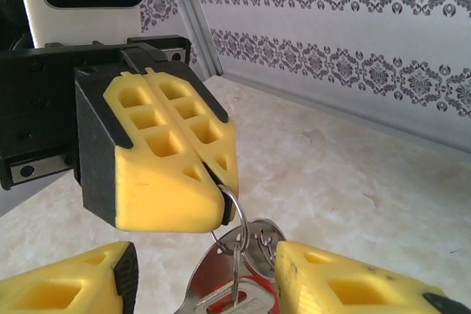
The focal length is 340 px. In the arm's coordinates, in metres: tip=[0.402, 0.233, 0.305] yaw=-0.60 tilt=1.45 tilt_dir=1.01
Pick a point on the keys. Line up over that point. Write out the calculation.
Keys: at (229, 308)
Spot straight below the gripper: (226, 295)
Offset right in the picture ~ 0.000 m
Offset up in the picture ~ -0.001 m
Picture right, in the arm's axes = (cos(yaw), sin(yaw)) = (cos(-0.60), sin(-0.60)) = (0.825, -0.565)
Picture up, in the arm's axes = (-sin(yaw), cos(yaw)) = (0.565, 0.825)
Move = offset right * picture right + offset up * picture up = 0.000 * (0.825, -0.565) + (-0.001) * (0.565, 0.825) = (-0.001, -0.001) m
New position = tip + move = (0.402, 0.233) + (-0.001, -0.001) = (0.401, 0.232) m
Length of the move = sqrt((-0.001)**2 + (-0.001)**2) = 0.001 m
Lined up to begin with (within 0.02 m)? 0.001 < 0.02, so yes
